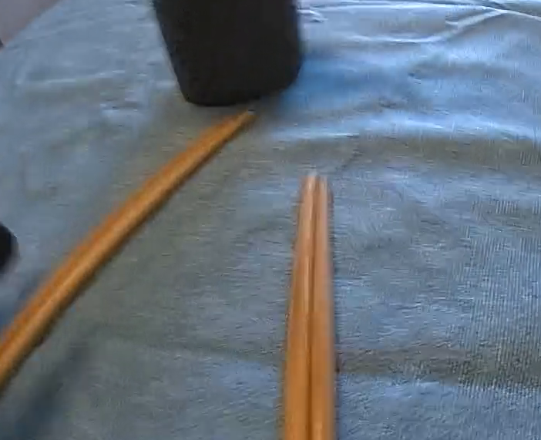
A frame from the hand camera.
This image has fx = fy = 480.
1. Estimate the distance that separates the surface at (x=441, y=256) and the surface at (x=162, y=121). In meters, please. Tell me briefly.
That's roughly 0.168 m.
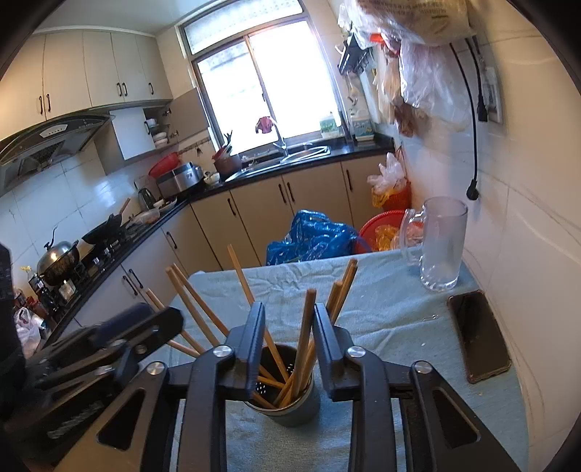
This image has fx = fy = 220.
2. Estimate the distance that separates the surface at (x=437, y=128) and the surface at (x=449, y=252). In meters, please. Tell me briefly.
That's roughly 0.504 m.
